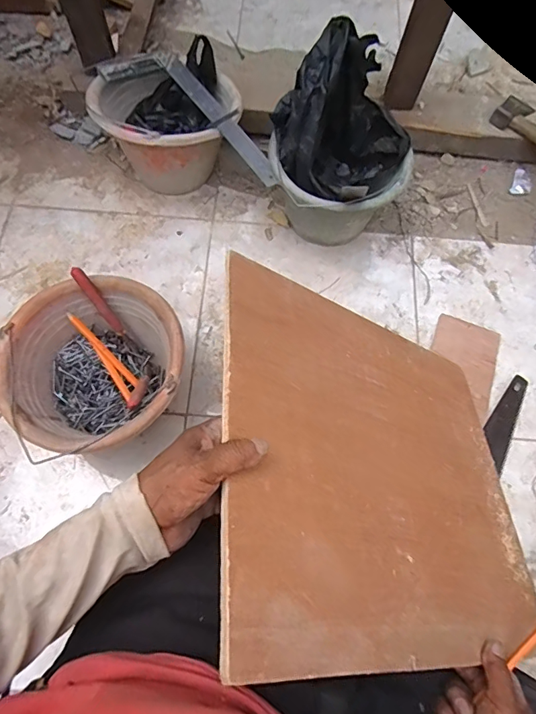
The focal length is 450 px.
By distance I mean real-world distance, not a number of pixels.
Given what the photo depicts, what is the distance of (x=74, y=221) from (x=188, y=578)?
0.731 m

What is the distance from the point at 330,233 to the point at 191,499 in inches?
24.69

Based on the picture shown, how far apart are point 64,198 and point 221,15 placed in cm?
63.7

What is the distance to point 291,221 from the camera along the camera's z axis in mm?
896

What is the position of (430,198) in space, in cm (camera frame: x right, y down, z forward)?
(33.9, -33.1, 94.6)

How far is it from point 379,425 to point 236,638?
0.948ft

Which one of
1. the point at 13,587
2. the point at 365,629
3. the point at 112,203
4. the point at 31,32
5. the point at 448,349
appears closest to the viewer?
the point at 13,587

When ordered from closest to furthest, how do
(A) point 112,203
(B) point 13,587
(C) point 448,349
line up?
(B) point 13,587, (C) point 448,349, (A) point 112,203

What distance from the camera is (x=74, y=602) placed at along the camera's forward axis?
1.099 feet

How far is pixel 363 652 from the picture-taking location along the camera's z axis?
14.60 inches

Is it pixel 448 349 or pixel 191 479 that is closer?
pixel 191 479

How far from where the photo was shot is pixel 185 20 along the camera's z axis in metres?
1.100

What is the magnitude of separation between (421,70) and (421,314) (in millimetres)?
475

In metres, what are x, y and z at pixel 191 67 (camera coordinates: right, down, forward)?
(-0.137, -0.520, 0.816)

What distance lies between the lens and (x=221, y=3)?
1136mm

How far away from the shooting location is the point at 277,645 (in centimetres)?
32.9

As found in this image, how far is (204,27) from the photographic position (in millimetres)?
1097

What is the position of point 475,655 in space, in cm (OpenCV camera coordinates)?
(20.3, 29.3, 44.4)

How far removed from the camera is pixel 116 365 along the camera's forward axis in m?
0.706

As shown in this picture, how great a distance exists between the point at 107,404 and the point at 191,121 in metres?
0.519

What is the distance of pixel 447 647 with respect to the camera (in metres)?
0.429

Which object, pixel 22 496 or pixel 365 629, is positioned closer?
pixel 365 629

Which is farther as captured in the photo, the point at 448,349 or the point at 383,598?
the point at 448,349
